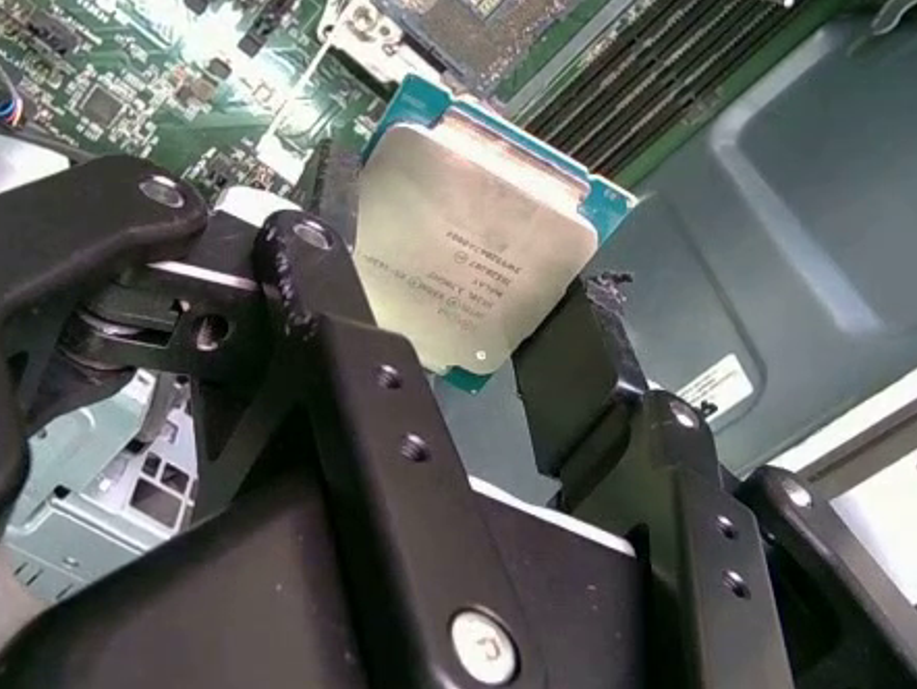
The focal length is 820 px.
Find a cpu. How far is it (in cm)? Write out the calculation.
Position in the image: (476, 245)
Opposite edges: (360, 179), (559, 299)
Span in pixels = √((559 − 360)² + (299 − 179)²) = 232 px
Real span ≈ 4.1 cm
Distance = focal length × real span ÷ span in pixels = 820 × 4.1 ÷ 232 = 14.5 cm
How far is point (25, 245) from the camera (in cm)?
8.4
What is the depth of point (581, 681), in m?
0.074
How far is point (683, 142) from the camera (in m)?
0.294
